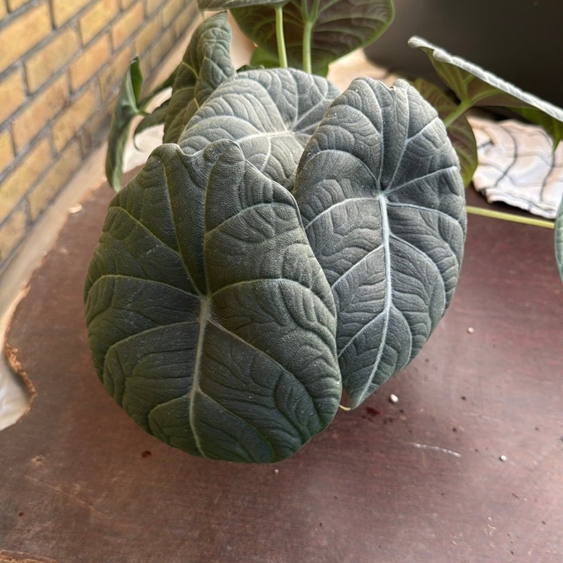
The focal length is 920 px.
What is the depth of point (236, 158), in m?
0.696
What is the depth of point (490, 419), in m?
0.941
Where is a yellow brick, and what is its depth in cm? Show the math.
Position in the image: (54, 180)
Opposite edges: (29, 214), (79, 146)
Apparent size = sqrt((79 - 29)**2 + (214 - 146)**2) = 84 px
Real size ~ 13.0 cm
Depth = focal length * real size / apparent size = 920 * 13.0 / 84 = 142.4 cm
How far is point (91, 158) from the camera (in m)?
1.542
